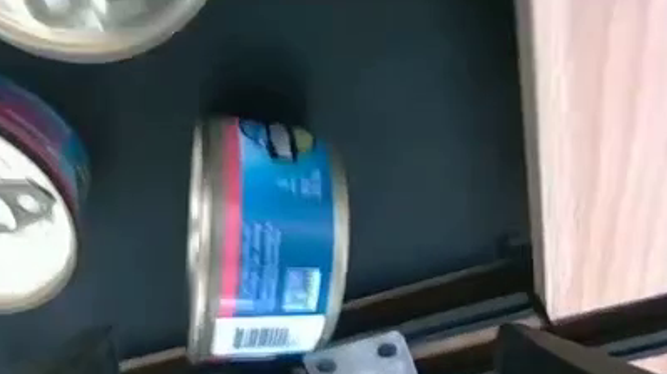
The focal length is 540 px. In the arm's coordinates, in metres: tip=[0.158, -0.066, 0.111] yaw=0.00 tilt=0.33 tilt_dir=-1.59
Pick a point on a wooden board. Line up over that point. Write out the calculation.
Wooden board: at (654, 119)
Spot straight below the gripper: (294, 186)
Error right in the image ≈ 0.106 m
Error up in the image ≈ 0.014 m
Image right, in the arm's axes = (cos(yaw), sin(yaw)) = (cos(0.00), sin(0.00)) = (1.000, 0.000)
Image up, in the arm's axes = (-sin(yaw), cos(yaw)) = (0.000, 1.000)
Move = error right × image right + error up × image up = 0.106 × (1.000, 0.000) + 0.014 × (0.000, 1.000) = (0.106, 0.014) m
New position = tip + move = (0.158, -0.066) + (0.106, 0.014) = (0.264, -0.052) m
Distance to move = √(0.106² + 0.014²) = 0.107 m
Lined up before the move (within 0.02 m)? 0.107 ≥ 0.02, so no
